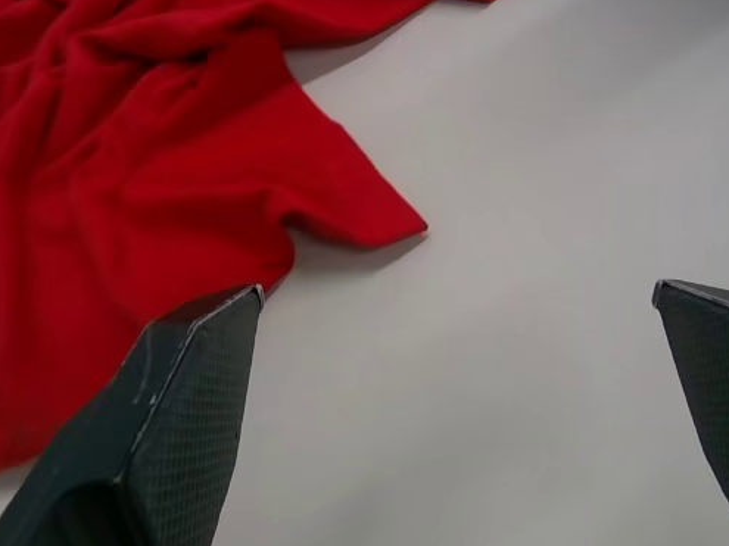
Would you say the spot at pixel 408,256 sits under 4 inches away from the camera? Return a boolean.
False

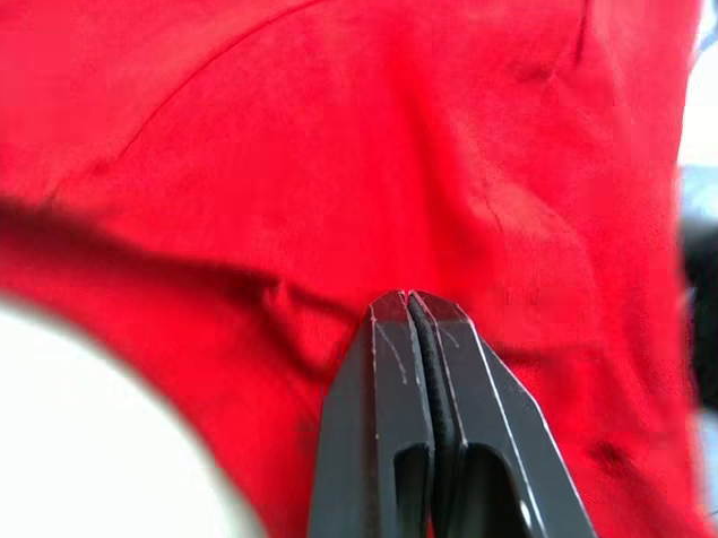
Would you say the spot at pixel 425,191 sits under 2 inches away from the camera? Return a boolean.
False

